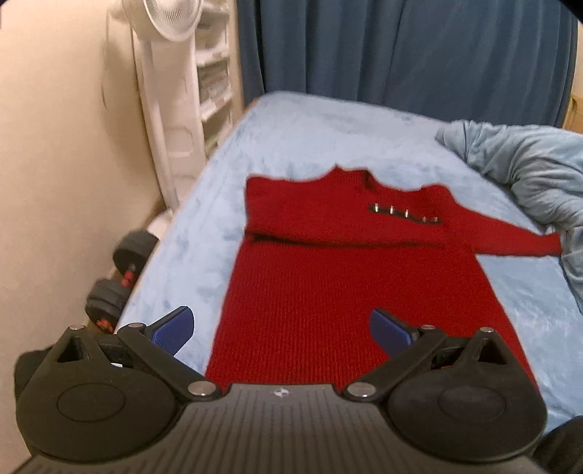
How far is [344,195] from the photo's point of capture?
1.846 ft

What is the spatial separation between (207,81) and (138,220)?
681 mm

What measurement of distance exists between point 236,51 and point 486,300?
145.4 centimetres

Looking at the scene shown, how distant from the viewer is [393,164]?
76.0 centimetres

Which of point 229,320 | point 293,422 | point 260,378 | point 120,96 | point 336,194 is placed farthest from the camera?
point 120,96

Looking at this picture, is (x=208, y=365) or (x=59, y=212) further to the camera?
(x=59, y=212)

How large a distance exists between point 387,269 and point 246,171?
1.345 feet

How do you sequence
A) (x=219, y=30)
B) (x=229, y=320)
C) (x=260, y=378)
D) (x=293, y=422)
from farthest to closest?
(x=219, y=30) → (x=229, y=320) → (x=260, y=378) → (x=293, y=422)

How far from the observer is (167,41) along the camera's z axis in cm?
53.6

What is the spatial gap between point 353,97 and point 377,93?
134 millimetres

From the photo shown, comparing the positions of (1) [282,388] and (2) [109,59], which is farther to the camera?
(2) [109,59]

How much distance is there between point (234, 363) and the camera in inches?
11.94

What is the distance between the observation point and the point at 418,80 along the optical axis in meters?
1.08

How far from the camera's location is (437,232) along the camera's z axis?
1.636 ft

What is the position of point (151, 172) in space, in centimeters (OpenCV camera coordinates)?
(-59.5, -31.8, 110.0)

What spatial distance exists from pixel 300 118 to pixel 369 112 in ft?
1.29

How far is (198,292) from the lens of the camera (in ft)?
1.28

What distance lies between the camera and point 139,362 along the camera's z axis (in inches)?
2.77

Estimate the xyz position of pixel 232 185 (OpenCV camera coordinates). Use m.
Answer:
(-0.116, -0.133, 0.608)

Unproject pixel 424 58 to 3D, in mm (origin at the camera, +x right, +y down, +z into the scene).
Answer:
(712, -925, 989)

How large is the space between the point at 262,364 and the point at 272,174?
47.2 centimetres

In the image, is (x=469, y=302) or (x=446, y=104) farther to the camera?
(x=446, y=104)

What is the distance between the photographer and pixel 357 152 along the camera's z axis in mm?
799
